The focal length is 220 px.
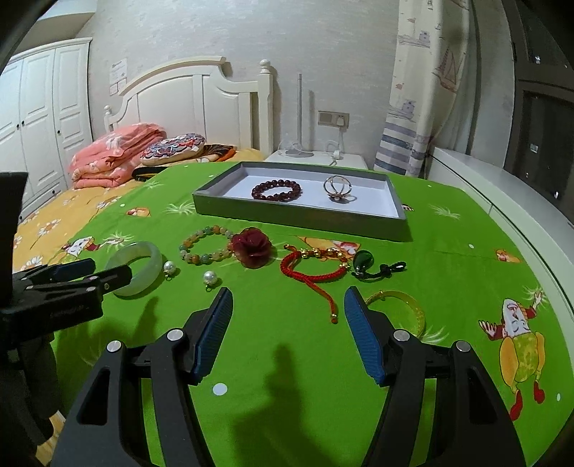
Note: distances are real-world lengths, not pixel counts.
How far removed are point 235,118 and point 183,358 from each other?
1.365 metres

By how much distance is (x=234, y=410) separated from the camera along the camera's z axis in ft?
0.357

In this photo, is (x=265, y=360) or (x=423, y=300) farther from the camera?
(x=423, y=300)

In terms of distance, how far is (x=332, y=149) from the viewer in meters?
1.208

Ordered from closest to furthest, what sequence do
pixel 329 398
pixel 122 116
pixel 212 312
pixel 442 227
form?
pixel 212 312 → pixel 329 398 → pixel 442 227 → pixel 122 116

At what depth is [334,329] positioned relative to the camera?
0.163 meters

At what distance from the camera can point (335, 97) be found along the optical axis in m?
1.031

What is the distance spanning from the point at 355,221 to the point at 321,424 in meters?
0.212

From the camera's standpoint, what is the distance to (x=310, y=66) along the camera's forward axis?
0.951m

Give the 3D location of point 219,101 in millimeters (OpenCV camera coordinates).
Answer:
(-420, -823, 1118)

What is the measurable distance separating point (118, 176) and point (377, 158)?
1389mm

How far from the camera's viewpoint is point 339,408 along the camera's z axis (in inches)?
4.33

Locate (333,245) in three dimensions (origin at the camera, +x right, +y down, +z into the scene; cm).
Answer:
(5.1, 0.9, 25.1)

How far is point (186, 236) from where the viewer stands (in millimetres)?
266

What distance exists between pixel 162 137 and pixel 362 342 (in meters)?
1.659

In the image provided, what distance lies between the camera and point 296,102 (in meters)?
1.094

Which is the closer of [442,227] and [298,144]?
[442,227]
